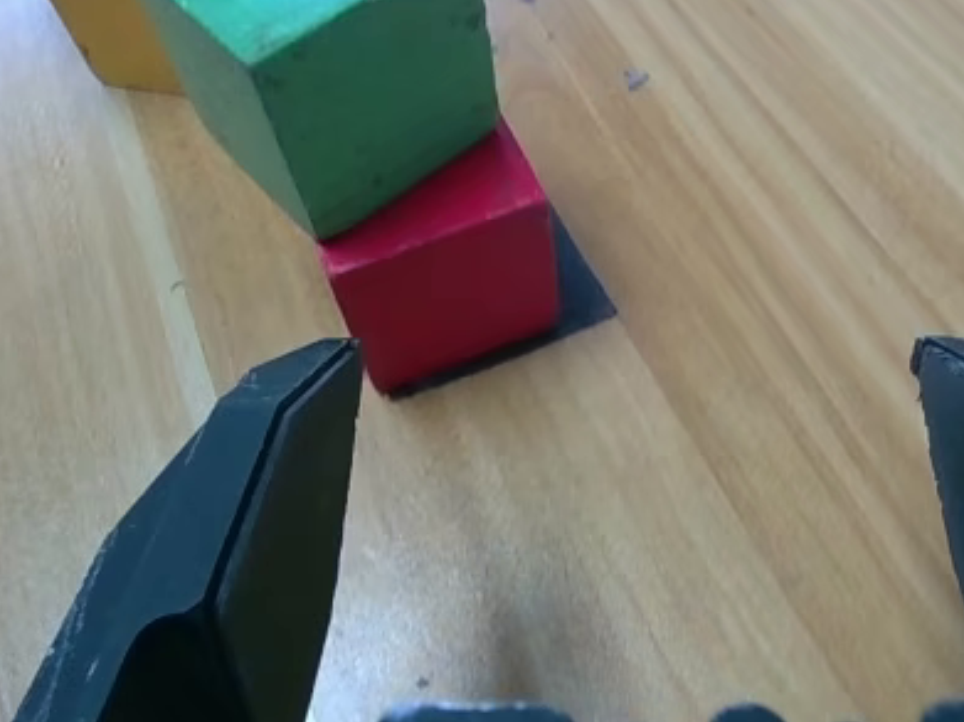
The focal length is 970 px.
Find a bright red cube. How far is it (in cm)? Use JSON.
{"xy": [445, 269], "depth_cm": 16.8}
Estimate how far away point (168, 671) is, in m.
0.078
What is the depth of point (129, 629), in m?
0.076
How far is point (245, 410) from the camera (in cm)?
9.9
